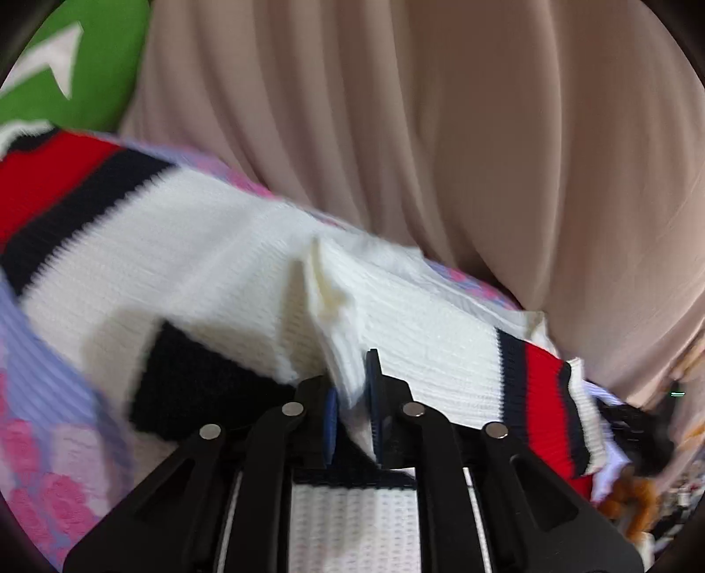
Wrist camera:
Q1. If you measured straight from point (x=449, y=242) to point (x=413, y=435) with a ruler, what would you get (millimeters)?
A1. About 244 mm.

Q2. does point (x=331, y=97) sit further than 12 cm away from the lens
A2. Yes

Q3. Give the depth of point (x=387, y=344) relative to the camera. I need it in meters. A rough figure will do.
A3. Around 0.14 m.

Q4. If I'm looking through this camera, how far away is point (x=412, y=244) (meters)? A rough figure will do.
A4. 0.30 m from the camera.

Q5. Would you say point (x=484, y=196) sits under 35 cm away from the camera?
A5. Yes

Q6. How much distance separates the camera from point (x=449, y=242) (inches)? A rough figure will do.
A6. I'd say 11 in.

